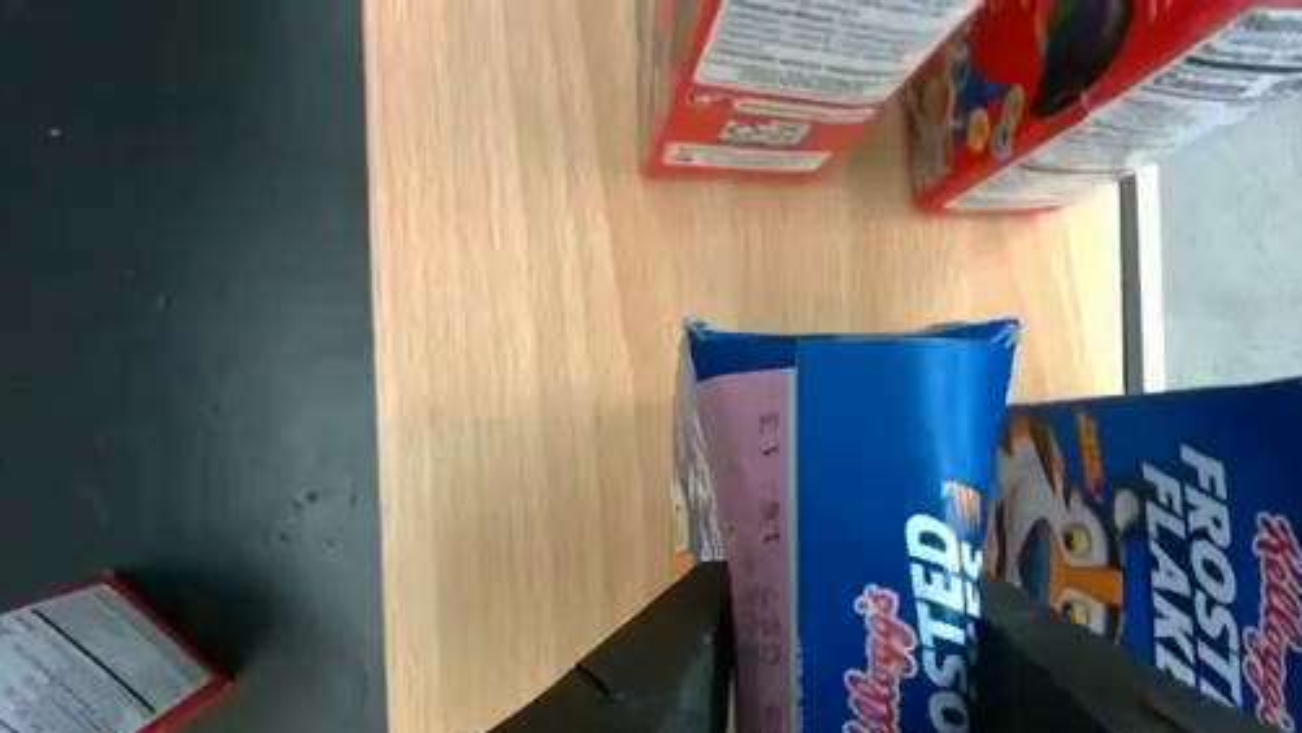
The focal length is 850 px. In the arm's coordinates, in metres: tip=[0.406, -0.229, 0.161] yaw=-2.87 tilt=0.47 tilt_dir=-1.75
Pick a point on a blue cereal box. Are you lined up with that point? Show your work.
Blue cereal box: at (864, 521)
Spot straight below the gripper: (857, 607)
Gap right in the image ≈ -0.007 m
Gap up in the image ≈ 0.011 m
Image right, in the arm's axes = (cos(yaw), sin(yaw)) = (cos(-2.87), sin(-2.87)) = (-0.963, -0.268)
Image up, in the arm's axes = (-sin(yaw), cos(yaw)) = (0.268, -0.963)
Move = gap right * image right + gap up * image up = -0.007 * (-0.963, -0.268) + 0.011 * (0.268, -0.963) = (0.010, -0.009) m
Target = tip + move = (0.406, -0.229) + (0.010, -0.009) = (0.416, -0.238) m
Distance to move = sqrt(0.010^2 + (-0.009)^2) = 0.013 m
Lined up (within 0.02 m)? 0.013 < 0.02, so yes
